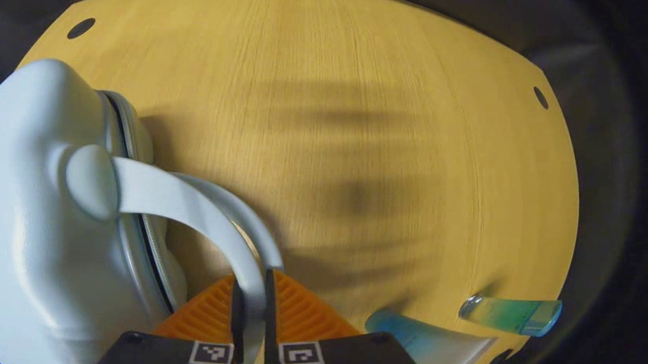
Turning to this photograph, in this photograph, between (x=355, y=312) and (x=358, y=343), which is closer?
(x=358, y=343)

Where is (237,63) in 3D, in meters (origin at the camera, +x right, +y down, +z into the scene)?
(-0.077, -0.132, 0.209)

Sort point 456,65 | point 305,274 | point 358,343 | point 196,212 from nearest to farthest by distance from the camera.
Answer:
point 358,343
point 196,212
point 305,274
point 456,65

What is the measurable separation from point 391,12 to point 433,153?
240mm

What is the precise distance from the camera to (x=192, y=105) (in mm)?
191

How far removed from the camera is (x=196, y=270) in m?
0.162

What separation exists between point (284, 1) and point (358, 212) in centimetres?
29.9

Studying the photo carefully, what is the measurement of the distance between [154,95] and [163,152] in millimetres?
70

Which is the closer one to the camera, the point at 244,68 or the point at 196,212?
the point at 196,212

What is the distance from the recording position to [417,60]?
25.9 cm

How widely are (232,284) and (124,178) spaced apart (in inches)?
3.36

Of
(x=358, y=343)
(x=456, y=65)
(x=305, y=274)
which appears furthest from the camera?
(x=456, y=65)

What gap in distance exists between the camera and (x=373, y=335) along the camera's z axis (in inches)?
2.94

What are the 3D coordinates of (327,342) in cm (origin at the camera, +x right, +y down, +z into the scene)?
(0.6, 6.2, 7.1)

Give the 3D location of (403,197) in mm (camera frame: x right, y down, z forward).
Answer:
(71, 16, 215)

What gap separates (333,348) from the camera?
6.7cm

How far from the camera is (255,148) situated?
0.196 metres

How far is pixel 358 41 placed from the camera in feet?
0.807

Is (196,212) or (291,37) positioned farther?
(291,37)

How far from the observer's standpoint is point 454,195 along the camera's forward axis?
229 millimetres

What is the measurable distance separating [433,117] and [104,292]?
30.9 cm

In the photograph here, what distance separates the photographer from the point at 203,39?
0.207 m

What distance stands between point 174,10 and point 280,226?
0.327m
